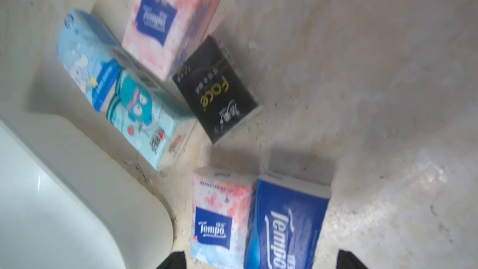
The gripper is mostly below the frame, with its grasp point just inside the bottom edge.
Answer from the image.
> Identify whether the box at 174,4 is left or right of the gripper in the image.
left
